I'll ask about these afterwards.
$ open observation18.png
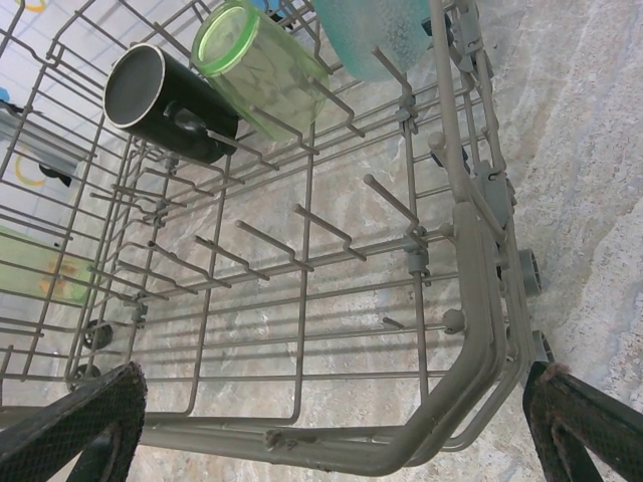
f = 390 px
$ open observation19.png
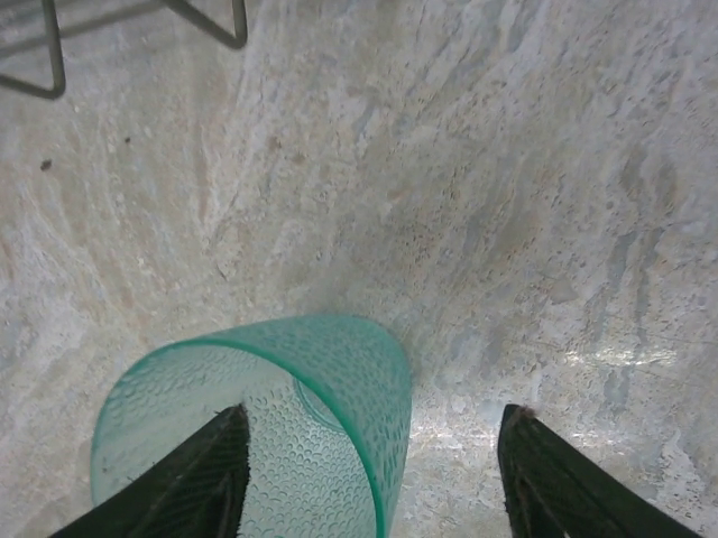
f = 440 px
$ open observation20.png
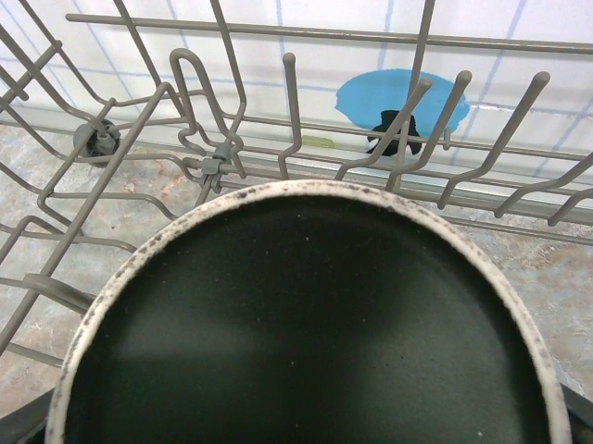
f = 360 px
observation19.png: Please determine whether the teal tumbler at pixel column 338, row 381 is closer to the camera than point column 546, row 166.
Yes.

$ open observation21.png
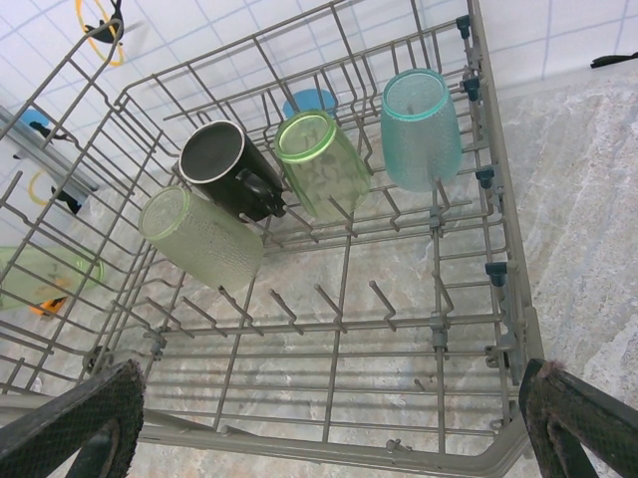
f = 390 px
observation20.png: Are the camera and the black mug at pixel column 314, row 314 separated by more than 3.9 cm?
Yes.

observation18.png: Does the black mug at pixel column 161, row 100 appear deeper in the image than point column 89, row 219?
No.

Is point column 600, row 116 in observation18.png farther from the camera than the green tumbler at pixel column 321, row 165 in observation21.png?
No.

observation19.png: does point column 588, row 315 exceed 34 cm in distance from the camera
No.

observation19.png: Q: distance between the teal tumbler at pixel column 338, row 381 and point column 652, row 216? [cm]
Approximately 13.0 cm.

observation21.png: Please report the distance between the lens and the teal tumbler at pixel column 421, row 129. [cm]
Approximately 31.9 cm.

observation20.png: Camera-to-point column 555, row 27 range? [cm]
Approximately 18.5 cm.

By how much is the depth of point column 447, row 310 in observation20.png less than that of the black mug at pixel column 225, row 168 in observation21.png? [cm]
33.3 cm.

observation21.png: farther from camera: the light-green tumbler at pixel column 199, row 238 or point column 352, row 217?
Point column 352, row 217.

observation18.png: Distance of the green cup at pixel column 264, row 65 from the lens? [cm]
Approximately 30.3 cm.

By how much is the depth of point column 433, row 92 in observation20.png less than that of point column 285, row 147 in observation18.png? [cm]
16.5 cm.

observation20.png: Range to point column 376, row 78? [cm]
Approximately 23.7 cm.

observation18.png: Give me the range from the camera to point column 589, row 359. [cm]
Approximately 20.4 cm.

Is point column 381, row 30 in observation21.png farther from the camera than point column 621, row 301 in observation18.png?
Yes.

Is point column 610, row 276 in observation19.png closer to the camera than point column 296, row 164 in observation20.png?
Yes.

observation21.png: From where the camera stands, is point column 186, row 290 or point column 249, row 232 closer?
Point column 249, row 232.

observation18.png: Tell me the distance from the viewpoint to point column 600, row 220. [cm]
Approximately 22.5 cm.

